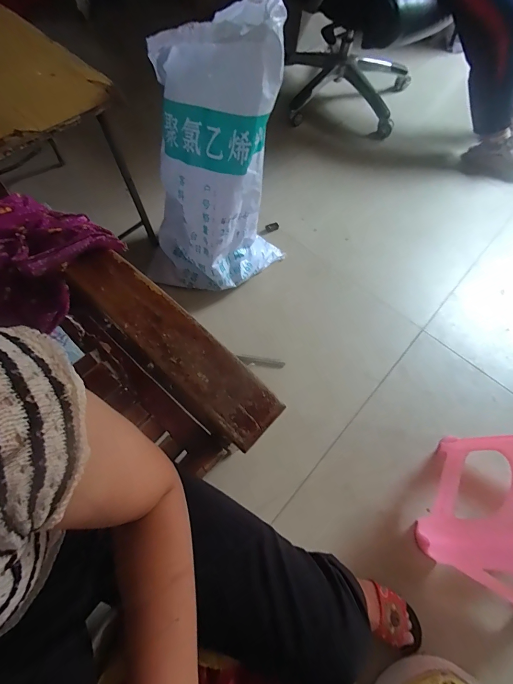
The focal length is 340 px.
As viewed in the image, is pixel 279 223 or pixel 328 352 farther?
pixel 279 223

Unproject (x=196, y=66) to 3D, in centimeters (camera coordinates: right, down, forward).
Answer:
(-11.7, -53.4, 62.5)

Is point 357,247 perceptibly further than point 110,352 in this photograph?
Yes

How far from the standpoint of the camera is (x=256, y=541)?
447mm

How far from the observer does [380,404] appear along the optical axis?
967 millimetres

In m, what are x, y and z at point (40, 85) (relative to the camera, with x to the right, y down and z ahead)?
(-0.482, -0.576, 0.709)

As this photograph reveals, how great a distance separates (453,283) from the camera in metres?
1.16

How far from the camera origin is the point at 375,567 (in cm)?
78.8

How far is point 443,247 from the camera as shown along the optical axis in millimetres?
1232

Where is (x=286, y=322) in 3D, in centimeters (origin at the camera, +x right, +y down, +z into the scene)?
(9.0, -6.2, 104.3)

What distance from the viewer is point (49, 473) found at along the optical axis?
0.522 feet

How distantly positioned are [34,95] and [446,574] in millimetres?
1425

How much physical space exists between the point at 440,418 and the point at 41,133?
1.16 m

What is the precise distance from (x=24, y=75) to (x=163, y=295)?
0.69 metres

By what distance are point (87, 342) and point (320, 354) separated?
2.050 ft

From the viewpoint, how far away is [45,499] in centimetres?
16.7

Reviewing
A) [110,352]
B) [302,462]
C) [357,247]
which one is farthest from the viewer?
[357,247]

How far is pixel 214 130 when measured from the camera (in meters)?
0.69

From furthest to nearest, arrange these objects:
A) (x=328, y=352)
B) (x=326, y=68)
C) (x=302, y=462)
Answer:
(x=326, y=68) > (x=328, y=352) > (x=302, y=462)

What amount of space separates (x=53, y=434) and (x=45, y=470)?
0.02m

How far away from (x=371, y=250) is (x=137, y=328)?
987 mm

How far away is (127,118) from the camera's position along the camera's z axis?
147.7 centimetres
